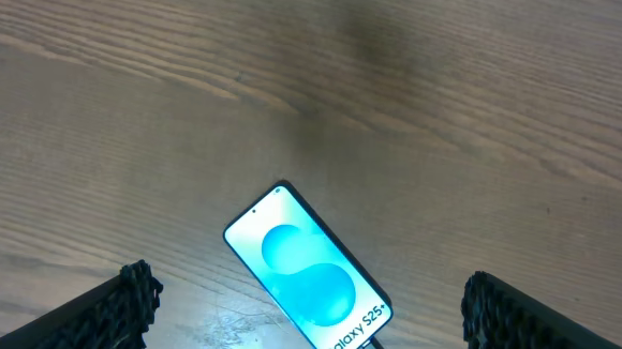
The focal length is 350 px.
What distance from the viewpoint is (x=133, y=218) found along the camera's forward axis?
0.323 metres

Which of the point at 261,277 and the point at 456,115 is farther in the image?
the point at 456,115

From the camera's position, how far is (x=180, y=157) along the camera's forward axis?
331 millimetres

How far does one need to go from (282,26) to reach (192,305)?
283 mm

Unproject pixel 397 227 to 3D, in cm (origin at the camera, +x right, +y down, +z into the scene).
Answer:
(8.1, 5.0, 32.7)

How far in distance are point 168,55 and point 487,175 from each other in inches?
13.17

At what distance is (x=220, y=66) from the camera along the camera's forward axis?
343 millimetres

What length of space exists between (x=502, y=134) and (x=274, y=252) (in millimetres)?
249

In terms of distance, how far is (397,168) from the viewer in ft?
1.098

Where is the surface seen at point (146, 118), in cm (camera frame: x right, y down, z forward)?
(-16.0, -5.5, 33.5)

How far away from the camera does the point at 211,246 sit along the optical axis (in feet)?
1.054

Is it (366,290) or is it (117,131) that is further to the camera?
(117,131)

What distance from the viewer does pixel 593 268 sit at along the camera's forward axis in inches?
12.85

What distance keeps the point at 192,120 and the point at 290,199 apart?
123 mm

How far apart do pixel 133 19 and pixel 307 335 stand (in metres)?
0.350

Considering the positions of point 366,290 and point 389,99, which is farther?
point 389,99

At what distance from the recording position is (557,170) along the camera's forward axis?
33.8 centimetres

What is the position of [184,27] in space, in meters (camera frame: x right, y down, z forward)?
(-0.128, -0.149, 0.348)

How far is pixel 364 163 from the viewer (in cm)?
33.4

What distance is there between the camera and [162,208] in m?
0.325

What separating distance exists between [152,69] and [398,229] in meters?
0.286
